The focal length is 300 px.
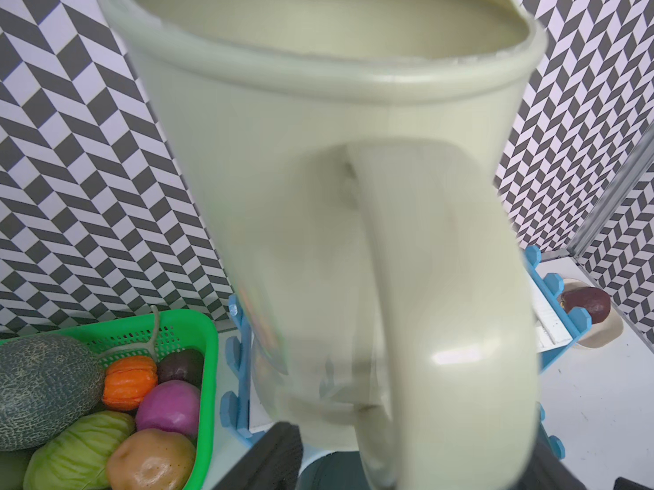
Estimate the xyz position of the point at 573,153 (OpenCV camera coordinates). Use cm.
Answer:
(46.4, -16.3, 49.7)

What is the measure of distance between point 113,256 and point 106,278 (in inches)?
1.74

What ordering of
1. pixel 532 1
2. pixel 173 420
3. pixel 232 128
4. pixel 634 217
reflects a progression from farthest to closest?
pixel 634 217
pixel 173 420
pixel 532 1
pixel 232 128

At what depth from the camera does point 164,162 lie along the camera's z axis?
37.8 cm

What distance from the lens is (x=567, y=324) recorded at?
240 mm

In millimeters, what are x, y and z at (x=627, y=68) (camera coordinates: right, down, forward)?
(465, -259, 398)

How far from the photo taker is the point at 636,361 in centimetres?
48.5

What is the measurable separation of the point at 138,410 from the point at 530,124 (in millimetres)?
690

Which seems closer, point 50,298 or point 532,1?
point 532,1

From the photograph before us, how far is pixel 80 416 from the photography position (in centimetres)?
40.4

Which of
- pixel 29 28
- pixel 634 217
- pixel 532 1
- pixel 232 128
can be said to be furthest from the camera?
pixel 634 217

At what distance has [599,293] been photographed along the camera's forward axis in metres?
0.50

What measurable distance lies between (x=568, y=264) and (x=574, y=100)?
0.39m

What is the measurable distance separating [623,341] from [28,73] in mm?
932

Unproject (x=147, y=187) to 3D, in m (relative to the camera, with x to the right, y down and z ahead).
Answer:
(-0.208, -0.064, 0.394)

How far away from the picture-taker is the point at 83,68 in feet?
0.99

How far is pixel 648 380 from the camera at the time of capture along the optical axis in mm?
459

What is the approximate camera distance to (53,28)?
28.1cm

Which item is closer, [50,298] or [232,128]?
[232,128]

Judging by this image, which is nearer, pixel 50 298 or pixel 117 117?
pixel 117 117

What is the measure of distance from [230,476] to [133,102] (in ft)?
1.15

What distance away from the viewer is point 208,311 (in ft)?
1.90

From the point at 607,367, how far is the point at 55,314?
0.93 m
